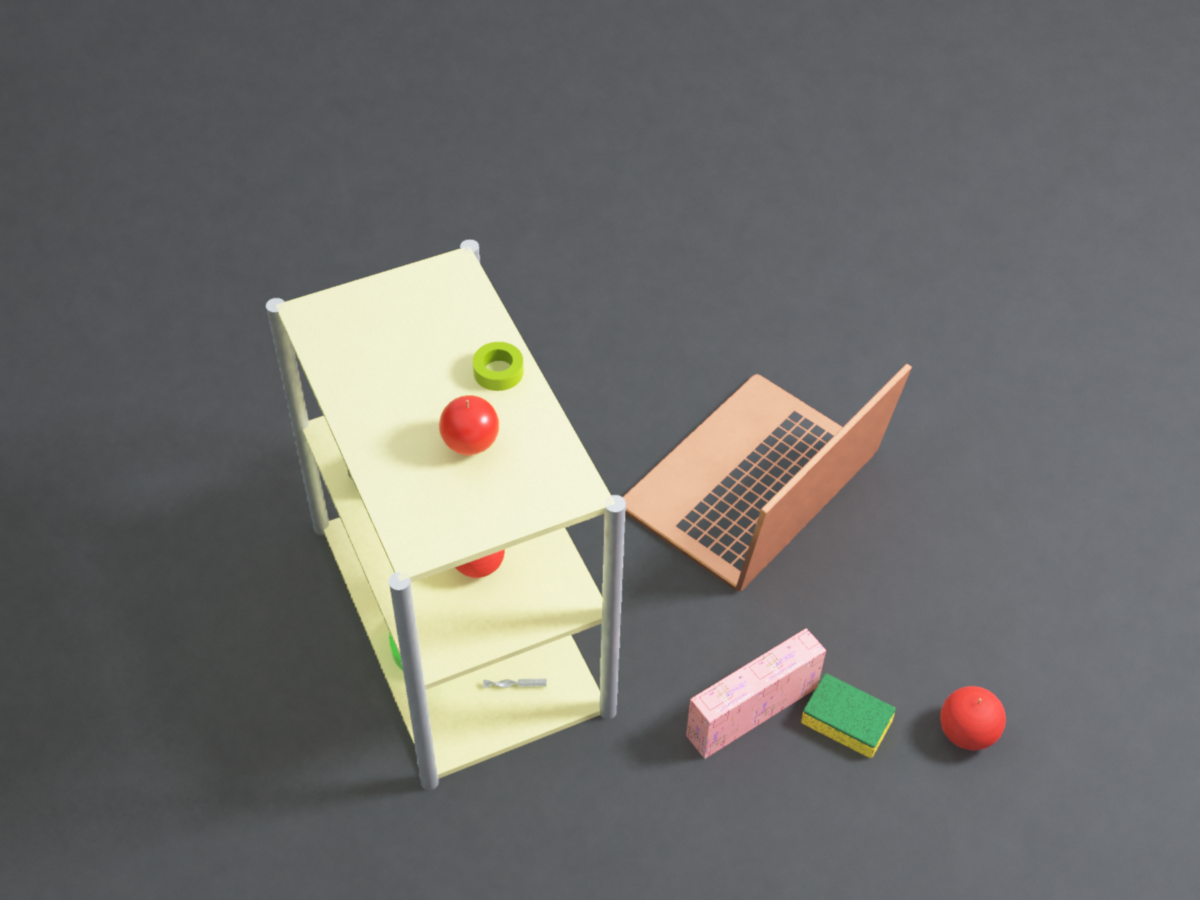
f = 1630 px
Q1. narrower than 0.02 m, the roll of tape near (x=500, y=377)? Yes or no?
A1. no

Q2. How far does the box near (x=754, y=693) extend at its longest?
A2. My estimate is 0.19 m.

Q3. Distance between the roll of tape near (x=500, y=377) and the laptop near (x=749, y=470) please
A3. Straight line: 0.58 m.

